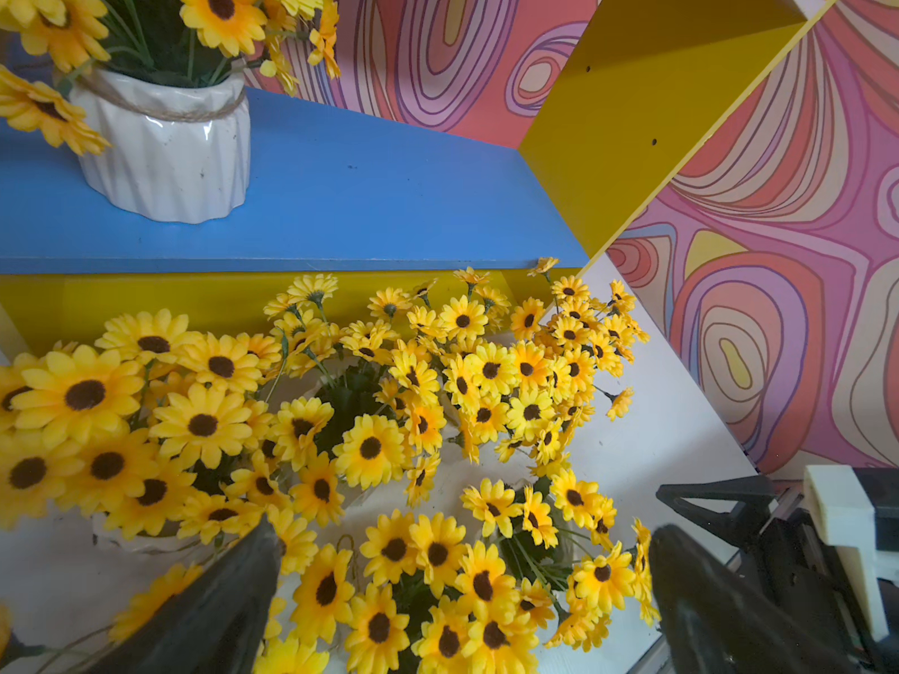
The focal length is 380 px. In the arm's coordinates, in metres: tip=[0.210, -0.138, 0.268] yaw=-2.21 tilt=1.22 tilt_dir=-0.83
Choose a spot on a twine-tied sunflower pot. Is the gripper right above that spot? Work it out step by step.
Twine-tied sunflower pot: pixel (173, 169)
Where the gripper would land: (352, 602)
Error right in the image ~ -0.144 m
Error up in the image ~ 0.180 m
Image right, in the arm's axes = (cos(yaw), sin(yaw)) = (cos(-2.21), sin(-2.21)) = (-0.597, -0.803)
Image up, in the arm's axes = (-sin(yaw), cos(yaw)) = (0.803, -0.597)
Move = error right * image right + error up * image up = -0.144 * (-0.597, -0.803) + 0.180 * (0.803, -0.597) = (0.231, 0.008) m
Goal = tip + move = (0.210, -0.138) + (0.231, 0.008) = (0.441, -0.130) m
Distance to move = sqrt(0.231**2 + 0.008**2) = 0.231 m
Lined up (within 0.02 m)? 0.231 >= 0.02, so no
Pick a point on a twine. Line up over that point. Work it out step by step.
Twine: pixel (105, 92)
Where the gripper would land: (352, 602)
Error right in the image ~ -0.169 m
Error up in the image ~ 0.177 m
Image right, in the arm's axes = (cos(yaw), sin(yaw)) = (cos(-2.21), sin(-2.21)) = (-0.597, -0.803)
Image up, in the arm's axes = (-sin(yaw), cos(yaw)) = (0.803, -0.597)
Move = error right * image right + error up * image up = -0.169 * (-0.597, -0.803) + 0.177 * (0.803, -0.597) = (0.243, 0.030) m
Goal = tip + move = (0.210, -0.138) + (0.243, 0.030) = (0.453, -0.108) m
Distance to move = sqrt(0.243**2 + 0.030**2) = 0.245 m
Lined up before moving (within 0.02 m)? 0.245 >= 0.02, so no
